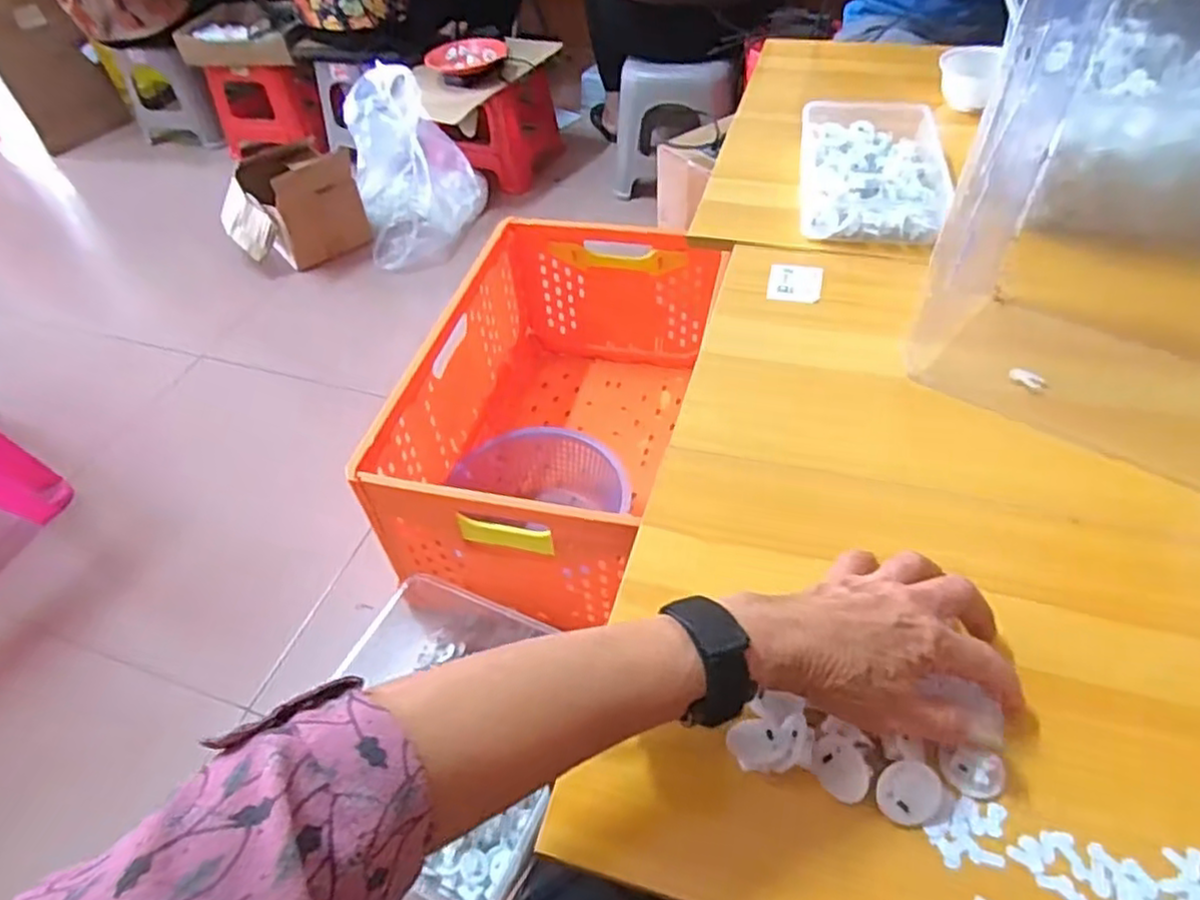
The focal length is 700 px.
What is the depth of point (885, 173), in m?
0.769
